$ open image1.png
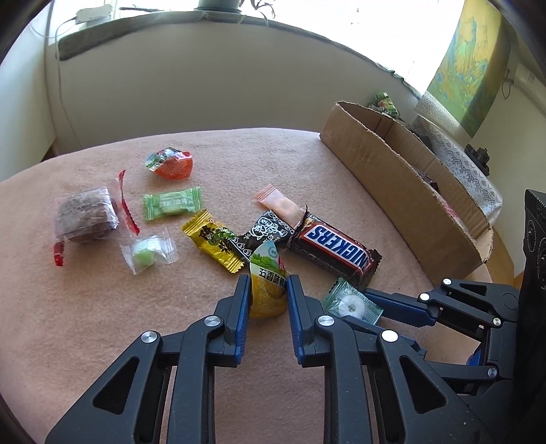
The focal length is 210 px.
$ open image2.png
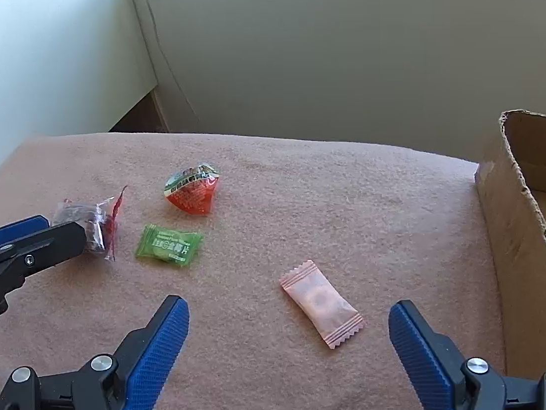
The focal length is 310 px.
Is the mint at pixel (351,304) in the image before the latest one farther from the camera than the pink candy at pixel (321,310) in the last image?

no

